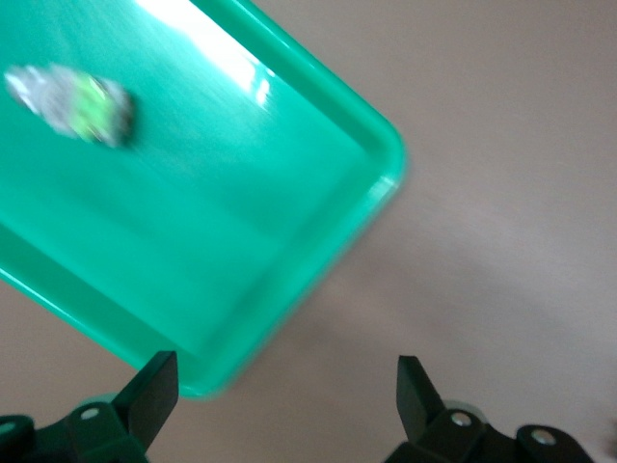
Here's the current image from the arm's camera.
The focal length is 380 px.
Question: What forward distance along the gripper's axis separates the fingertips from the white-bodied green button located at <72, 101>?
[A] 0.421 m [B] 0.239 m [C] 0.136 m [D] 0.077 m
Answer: D

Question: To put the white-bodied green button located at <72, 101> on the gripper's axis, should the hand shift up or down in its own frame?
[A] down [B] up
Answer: B

